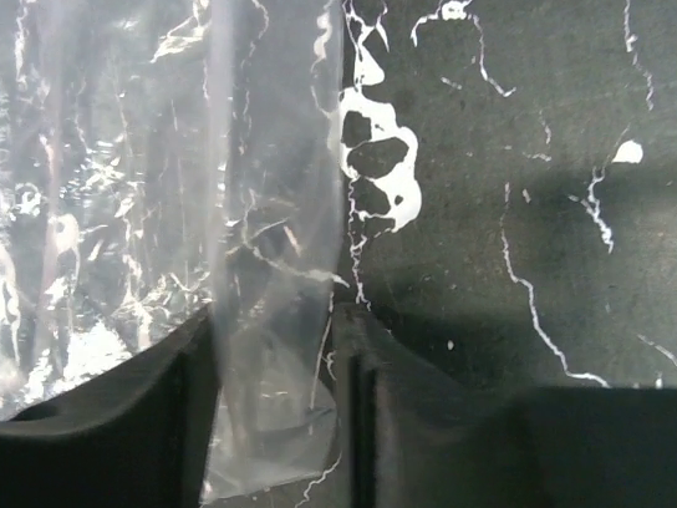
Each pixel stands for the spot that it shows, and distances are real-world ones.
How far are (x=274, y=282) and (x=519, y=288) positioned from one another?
7.0cm

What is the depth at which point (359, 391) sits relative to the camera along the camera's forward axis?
9.7 centimetres

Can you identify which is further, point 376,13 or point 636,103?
point 376,13

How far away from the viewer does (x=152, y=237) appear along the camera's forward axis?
18.3 centimetres

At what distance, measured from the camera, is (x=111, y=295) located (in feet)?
0.626

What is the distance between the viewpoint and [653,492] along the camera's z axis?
1.24 inches

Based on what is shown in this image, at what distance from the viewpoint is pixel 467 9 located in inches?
5.64

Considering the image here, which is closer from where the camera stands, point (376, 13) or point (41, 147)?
point (376, 13)

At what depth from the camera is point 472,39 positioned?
0.470ft

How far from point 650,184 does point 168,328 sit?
0.481 feet

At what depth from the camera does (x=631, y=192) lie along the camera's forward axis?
0.130 m

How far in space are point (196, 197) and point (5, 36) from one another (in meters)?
0.119

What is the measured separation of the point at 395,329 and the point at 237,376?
0.052m

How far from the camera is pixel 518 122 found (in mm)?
139

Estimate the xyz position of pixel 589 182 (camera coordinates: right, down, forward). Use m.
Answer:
(0.060, -0.017, 0.133)

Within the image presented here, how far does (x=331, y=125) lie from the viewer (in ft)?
0.519

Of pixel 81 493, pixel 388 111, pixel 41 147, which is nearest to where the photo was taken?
pixel 81 493

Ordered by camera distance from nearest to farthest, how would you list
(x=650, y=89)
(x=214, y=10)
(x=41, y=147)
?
(x=650, y=89) < (x=214, y=10) < (x=41, y=147)

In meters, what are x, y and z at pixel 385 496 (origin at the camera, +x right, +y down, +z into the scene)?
(0.006, 0.032, 0.072)

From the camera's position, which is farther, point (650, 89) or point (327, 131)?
point (327, 131)

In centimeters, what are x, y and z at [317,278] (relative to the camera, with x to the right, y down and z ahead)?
(-0.6, 0.7, 16.0)

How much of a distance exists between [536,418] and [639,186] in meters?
0.113

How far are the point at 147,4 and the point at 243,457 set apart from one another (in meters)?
0.156
